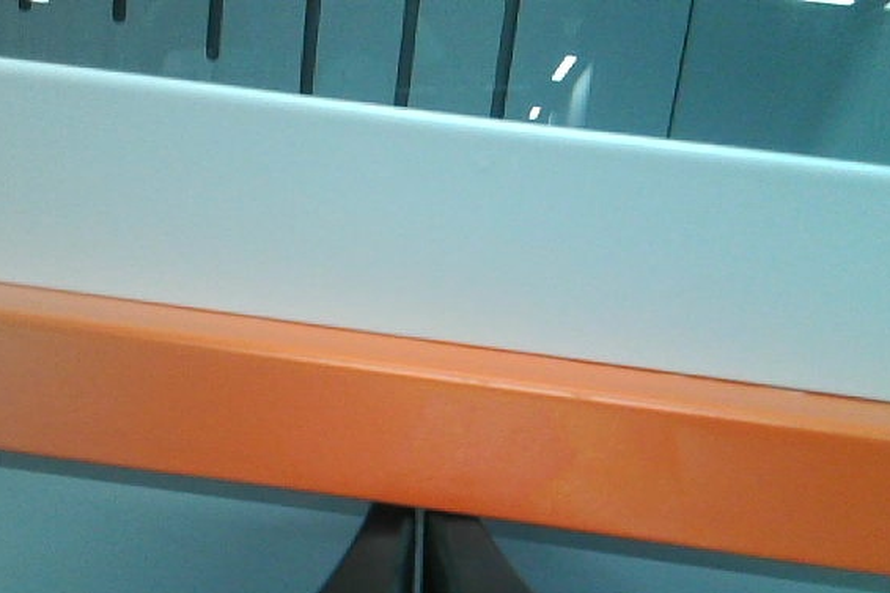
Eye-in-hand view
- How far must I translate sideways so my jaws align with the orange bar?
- right: 41 mm
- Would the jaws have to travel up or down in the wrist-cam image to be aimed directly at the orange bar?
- up
